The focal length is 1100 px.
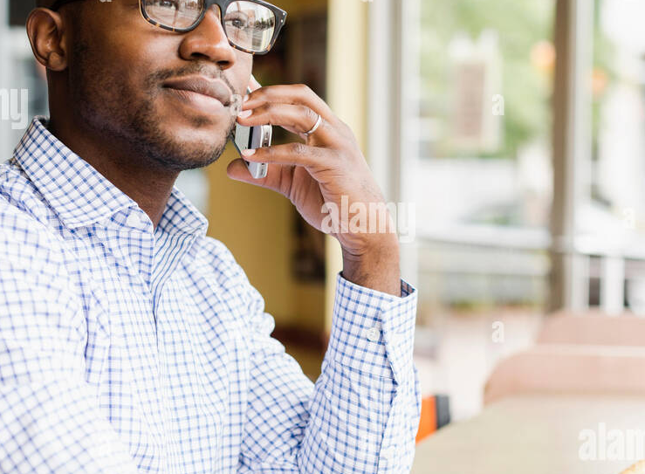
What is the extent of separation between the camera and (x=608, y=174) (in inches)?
199

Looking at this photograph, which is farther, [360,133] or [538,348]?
[360,133]

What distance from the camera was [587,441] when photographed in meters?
1.90

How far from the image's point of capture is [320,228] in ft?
4.86

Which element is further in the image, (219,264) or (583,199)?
(583,199)

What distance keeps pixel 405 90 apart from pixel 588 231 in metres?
1.15

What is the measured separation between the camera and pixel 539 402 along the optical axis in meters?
2.24

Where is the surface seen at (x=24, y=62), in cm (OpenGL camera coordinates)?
(-173, 101, -649)

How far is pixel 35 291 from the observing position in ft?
3.49

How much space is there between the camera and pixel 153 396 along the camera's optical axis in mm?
1296

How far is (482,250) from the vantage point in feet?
16.8

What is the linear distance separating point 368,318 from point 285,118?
0.29 meters

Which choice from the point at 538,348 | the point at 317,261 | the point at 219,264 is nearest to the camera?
the point at 219,264

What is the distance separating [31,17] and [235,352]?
51 centimetres

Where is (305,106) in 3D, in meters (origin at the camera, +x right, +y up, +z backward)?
(-0.02, 0.16, -1.34)

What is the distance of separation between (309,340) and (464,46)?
1615 millimetres

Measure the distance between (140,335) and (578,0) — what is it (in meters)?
3.42

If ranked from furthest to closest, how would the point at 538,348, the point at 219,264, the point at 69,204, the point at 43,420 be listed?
the point at 538,348
the point at 219,264
the point at 69,204
the point at 43,420

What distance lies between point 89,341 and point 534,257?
12.1 feet

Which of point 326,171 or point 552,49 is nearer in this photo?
point 326,171

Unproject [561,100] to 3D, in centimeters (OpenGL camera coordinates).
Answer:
(95, 54, -434)

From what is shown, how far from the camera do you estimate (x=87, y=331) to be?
122 centimetres

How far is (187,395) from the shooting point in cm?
137
